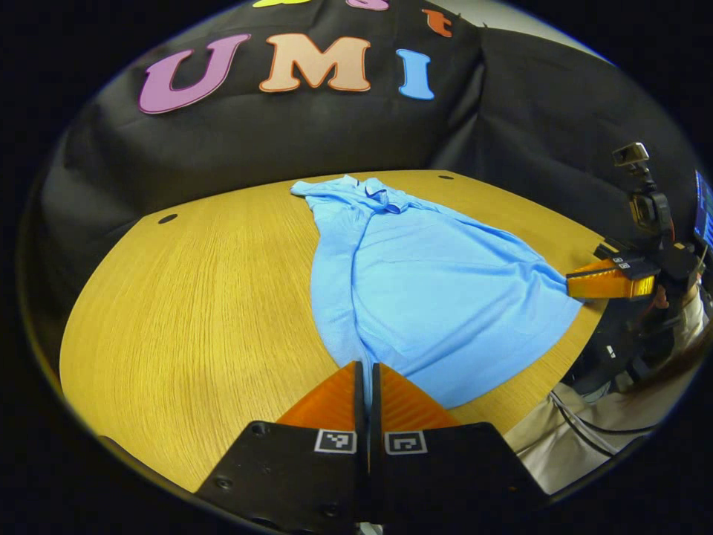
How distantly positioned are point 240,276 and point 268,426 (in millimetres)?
209

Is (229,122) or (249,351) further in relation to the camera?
(229,122)

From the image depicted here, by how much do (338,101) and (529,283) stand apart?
70.6cm

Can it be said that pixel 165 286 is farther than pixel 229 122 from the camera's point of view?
No

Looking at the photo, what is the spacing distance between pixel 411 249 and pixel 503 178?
80.8 cm

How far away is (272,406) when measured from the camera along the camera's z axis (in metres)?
0.123

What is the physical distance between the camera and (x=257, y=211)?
1.385 ft

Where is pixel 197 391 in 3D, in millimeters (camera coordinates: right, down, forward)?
(-120, 102, 123)

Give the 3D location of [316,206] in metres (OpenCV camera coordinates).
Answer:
(-0.067, -0.115, 0.382)

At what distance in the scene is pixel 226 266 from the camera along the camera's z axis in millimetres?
262

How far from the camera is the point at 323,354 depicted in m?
0.163

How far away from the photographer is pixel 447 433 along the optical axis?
60 millimetres

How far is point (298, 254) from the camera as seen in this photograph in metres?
0.282

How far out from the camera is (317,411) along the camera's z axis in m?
0.086

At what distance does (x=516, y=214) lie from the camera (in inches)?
17.43

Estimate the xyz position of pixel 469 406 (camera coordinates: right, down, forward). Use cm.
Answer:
(7.4, 10.6, 12.1)

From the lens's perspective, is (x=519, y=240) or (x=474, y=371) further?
(x=519, y=240)

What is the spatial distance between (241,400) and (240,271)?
0.554ft

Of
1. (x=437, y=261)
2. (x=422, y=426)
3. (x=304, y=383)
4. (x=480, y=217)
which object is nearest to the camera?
(x=422, y=426)

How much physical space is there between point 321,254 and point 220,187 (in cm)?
53.1

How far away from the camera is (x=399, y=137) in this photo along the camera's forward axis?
2.262 feet

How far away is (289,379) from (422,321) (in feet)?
0.385

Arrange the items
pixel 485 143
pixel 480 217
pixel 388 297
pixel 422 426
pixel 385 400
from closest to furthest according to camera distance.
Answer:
pixel 422 426
pixel 385 400
pixel 388 297
pixel 480 217
pixel 485 143
